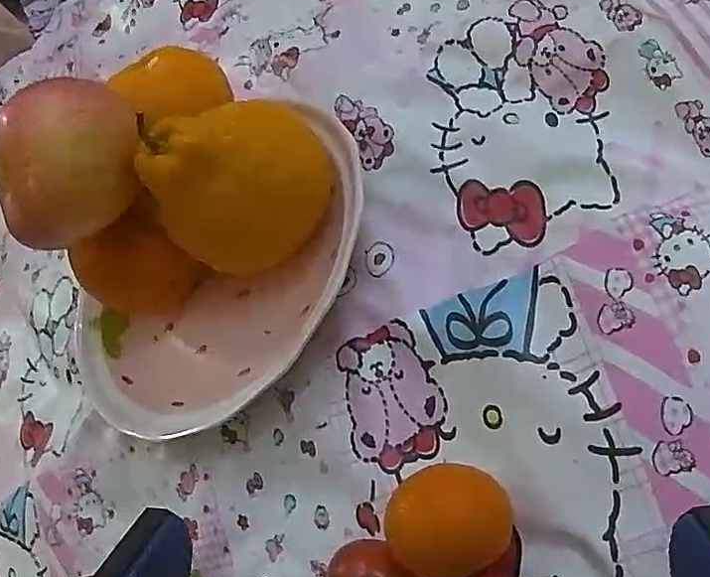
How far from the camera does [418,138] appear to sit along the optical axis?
0.981 feet

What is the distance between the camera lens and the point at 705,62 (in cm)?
22.0

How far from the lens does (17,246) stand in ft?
1.51

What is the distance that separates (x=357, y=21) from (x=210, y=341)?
21.2 centimetres

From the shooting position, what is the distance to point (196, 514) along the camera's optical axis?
278 millimetres

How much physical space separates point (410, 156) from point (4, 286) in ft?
1.19

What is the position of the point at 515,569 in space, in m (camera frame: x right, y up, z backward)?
(0.056, -0.101, -0.198)

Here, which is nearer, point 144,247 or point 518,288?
point 518,288

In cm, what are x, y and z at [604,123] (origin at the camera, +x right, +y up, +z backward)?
(10.7, 7.4, -24.6)

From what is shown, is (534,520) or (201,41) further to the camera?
(201,41)

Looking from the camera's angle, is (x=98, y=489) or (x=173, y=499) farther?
(x=98, y=489)

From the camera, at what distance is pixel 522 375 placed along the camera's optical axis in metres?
0.22

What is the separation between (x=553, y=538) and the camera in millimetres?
194

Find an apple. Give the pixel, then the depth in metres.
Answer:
(68, 160), 0.236 metres

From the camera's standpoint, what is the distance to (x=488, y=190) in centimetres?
27.0

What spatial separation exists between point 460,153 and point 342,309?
93 mm

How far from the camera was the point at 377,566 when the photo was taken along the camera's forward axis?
202 mm

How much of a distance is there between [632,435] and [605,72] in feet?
0.53
